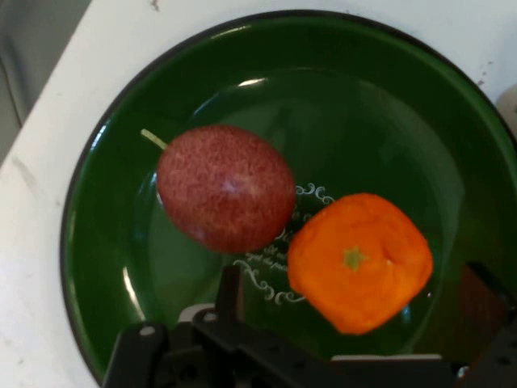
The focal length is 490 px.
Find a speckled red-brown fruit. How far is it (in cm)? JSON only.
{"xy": [225, 187], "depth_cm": 20.5}
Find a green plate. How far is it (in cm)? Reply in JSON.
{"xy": [105, 243], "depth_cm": 25.4}
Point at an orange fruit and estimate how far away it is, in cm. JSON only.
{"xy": [359, 259], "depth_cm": 20.3}
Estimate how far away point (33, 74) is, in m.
0.561
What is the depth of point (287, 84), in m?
0.264
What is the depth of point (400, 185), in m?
0.247
